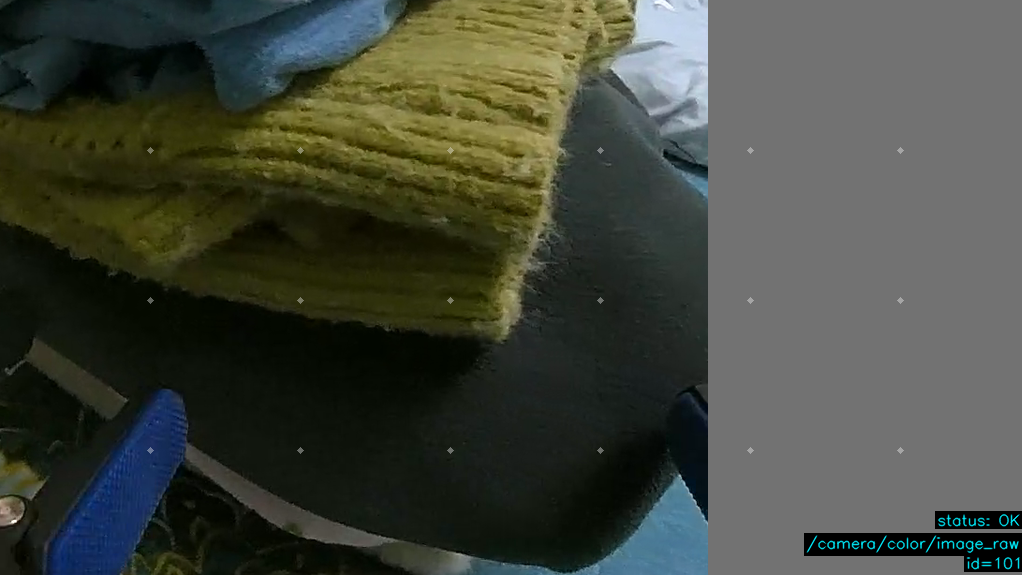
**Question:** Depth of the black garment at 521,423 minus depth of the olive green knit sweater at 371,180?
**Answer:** About 2.3 cm further away.

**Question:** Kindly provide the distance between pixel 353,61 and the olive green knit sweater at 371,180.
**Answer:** ~2.8 cm

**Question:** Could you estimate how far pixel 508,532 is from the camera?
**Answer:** It's 12.1 cm away.

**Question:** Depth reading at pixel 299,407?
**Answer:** Pixel 299,407 sits about 13.4 cm away.

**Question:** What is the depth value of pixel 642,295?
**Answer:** 11.8 cm, roughly.

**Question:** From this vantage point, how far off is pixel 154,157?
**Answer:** Estimated at 10.4 cm.

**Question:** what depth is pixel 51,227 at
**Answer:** Looks like 13.6 cm.

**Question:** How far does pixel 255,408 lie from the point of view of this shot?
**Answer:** Its depth is about 13.9 cm.

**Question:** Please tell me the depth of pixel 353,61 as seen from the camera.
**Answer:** Somewhere near 10.6 cm.

